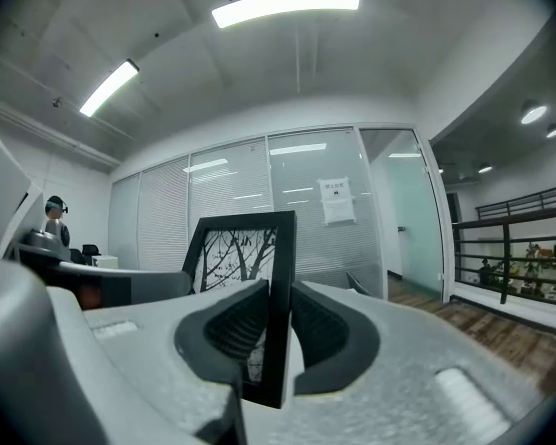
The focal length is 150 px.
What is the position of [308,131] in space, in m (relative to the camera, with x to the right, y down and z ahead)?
(0.386, -1.137, 1.684)

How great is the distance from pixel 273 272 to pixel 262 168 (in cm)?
176.2

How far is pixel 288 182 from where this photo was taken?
1683 mm

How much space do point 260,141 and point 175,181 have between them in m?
1.349

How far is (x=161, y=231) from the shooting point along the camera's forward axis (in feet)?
6.200

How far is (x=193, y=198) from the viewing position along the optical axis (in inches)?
72.18

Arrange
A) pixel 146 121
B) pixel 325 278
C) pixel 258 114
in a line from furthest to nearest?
1. pixel 146 121
2. pixel 258 114
3. pixel 325 278

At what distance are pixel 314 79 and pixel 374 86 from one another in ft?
3.191

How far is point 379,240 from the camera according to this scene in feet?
4.995

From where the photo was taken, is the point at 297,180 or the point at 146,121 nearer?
the point at 297,180

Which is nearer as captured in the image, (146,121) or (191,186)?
(191,186)

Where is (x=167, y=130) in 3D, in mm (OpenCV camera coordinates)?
(-1936, -1557, 2003)

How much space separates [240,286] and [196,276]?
0.064m

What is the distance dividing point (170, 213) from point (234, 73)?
2392mm

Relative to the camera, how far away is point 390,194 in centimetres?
194.7

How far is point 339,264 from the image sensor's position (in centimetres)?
156.9

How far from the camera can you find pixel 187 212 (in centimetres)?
183.2

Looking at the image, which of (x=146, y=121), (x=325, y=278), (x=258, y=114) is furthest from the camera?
(x=146, y=121)

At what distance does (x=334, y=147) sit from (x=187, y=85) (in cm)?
271.0

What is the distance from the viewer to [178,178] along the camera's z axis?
189.0 cm

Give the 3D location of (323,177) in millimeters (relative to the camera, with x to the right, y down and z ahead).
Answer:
(520, -508, 1636)

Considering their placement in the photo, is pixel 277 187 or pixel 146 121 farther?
pixel 146 121

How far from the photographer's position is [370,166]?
5.355 feet
